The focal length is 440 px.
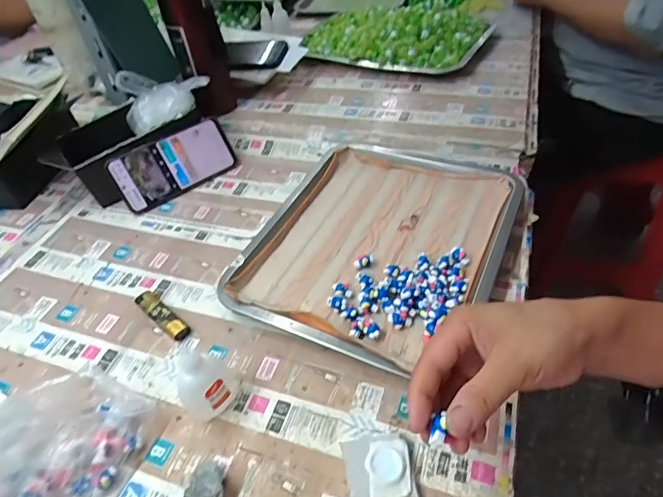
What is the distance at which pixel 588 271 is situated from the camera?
1309mm

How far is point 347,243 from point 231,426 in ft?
0.790

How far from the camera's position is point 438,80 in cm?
69.0

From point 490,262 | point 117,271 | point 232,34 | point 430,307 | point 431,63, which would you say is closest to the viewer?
point 430,307

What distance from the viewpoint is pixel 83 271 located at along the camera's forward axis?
530mm

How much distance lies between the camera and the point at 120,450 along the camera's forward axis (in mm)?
358

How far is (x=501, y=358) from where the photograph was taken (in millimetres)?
279

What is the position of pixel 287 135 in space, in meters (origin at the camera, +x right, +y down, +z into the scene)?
(-0.065, -0.168, 0.661)

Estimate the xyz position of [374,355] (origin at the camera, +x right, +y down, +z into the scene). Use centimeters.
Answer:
(3.8, 9.4, 39.1)

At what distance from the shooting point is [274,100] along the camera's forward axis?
2.370ft

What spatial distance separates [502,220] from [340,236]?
0.615ft

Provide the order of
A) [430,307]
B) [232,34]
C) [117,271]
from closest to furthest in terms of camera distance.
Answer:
[430,307]
[117,271]
[232,34]

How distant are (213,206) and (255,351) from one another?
23.8cm

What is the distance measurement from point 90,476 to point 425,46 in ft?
2.326

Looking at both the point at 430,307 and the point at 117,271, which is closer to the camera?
the point at 430,307

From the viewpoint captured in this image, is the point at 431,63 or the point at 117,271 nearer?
the point at 117,271

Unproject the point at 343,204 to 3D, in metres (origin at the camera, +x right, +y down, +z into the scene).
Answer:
(0.016, -0.057, 0.577)

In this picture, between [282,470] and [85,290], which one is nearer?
[282,470]

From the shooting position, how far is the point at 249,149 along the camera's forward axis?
66.7cm

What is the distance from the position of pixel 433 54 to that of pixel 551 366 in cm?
58.5

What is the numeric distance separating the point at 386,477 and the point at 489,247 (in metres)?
0.265

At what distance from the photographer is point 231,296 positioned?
1.486ft

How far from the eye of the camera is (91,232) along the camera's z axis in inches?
22.64
